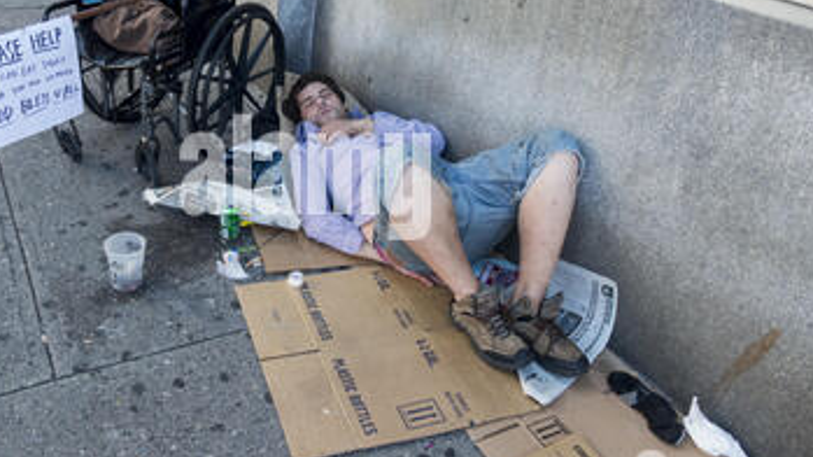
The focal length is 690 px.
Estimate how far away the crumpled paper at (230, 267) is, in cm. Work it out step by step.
Endpoints: (218, 272), (248, 273)
True size ≈ 11.8 cm
Size in the image = √((248 - 218)² + (273 - 272)²) = 30 px
Depth = focal length · true size / size in the image = 690 · 11.8 / 30 = 271.4 cm
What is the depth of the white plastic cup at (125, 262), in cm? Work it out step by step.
Endpoints: (126, 230), (126, 292)
True size ≈ 22.5 cm
Size in the image = 292 - 230 = 62 px
Depth = focal length · true size / size in the image = 690 · 22.5 / 62 = 250.4 cm
